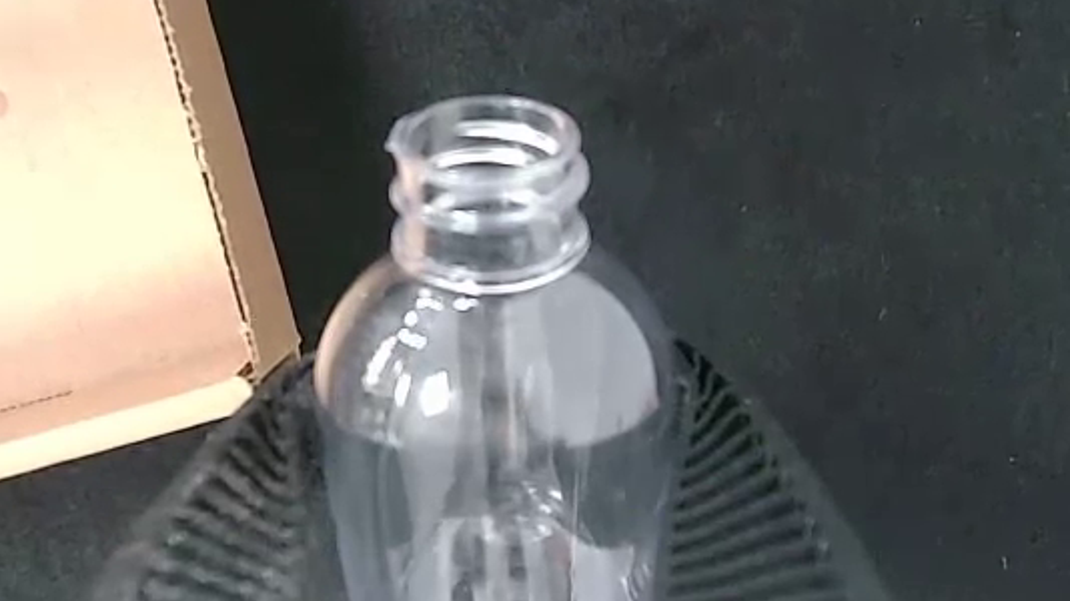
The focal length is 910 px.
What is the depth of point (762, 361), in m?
0.22
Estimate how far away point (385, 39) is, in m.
0.21
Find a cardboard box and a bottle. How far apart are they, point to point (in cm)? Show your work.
Cardboard box: at (97, 305), depth ≈ 20.9 cm
Bottle: at (493, 375), depth ≈ 11.0 cm
Difference in the image plane ≈ 9.5 cm
Depth difference = 20.9 − 11.0 = 9.9 cm
Distance = √(difference in the image plane² + depth difference²) = √(9.5² + 9.9²) = 13.7 cm
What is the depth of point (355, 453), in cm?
11.2
